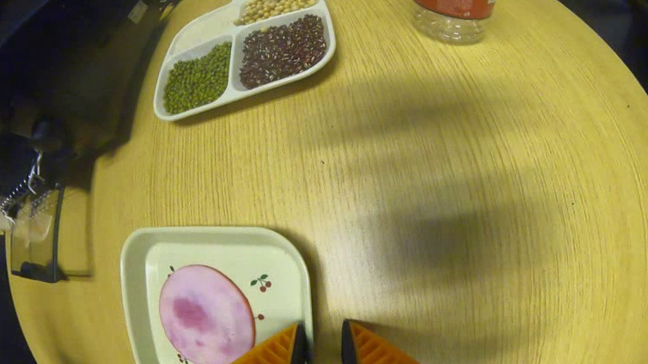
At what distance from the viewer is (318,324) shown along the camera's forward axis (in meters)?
0.132

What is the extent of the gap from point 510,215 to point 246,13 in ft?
0.865

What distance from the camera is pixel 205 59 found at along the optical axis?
0.640 ft

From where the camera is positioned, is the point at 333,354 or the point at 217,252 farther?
the point at 217,252

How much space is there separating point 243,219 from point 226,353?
10.0 cm

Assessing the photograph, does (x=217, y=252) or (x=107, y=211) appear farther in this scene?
(x=107, y=211)

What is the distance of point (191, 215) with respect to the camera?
0.170 meters

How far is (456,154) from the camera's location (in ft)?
0.459

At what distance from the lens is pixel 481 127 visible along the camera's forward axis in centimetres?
14.0

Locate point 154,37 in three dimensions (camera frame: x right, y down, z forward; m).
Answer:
(-0.212, -0.220, 0.254)

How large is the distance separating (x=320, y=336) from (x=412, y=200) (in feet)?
0.323

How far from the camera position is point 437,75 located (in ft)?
0.512

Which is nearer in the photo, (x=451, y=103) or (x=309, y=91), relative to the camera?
(x=451, y=103)

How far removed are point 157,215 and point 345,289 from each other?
14.9 centimetres

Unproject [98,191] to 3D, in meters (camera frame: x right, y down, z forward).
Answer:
(-0.230, 0.003, 0.211)

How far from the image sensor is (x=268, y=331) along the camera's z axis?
13.4 cm

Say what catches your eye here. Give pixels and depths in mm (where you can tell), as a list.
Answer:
- square white plate (181,249): 162 mm
- wooden table (455,154): 140 mm
- oven (51,69)

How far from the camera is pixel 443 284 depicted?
122 mm
